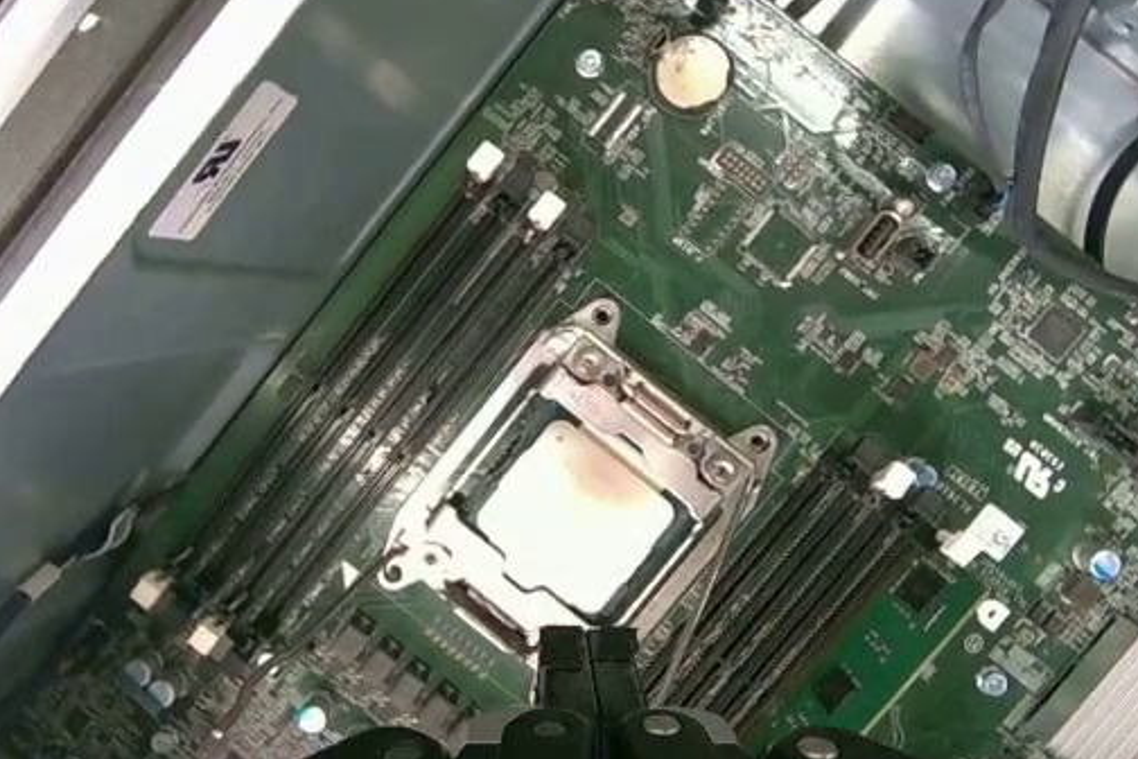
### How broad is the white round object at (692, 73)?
Roughly 0.021 m.

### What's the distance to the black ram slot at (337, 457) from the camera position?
Roughly 0.252 m.

